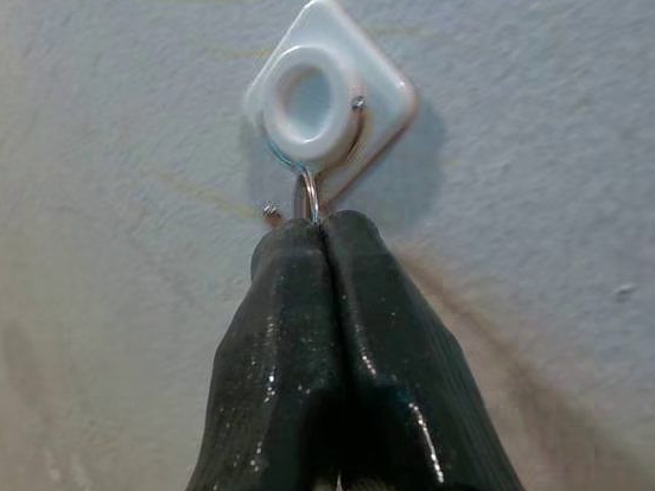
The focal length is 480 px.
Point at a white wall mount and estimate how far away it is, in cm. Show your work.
Pixel: (326, 64)
Edge pixels: (273, 148), (376, 48)
Span in the image = √((376 - 273)² + (148 - 48)²) = 144 px
Real span ≈ 4.0 cm
Distance = focal length × real span / span in the image = 480 × 4.0 / 144 = 13.3 cm
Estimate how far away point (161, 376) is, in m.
0.215
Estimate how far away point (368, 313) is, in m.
0.064
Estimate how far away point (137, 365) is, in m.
0.227
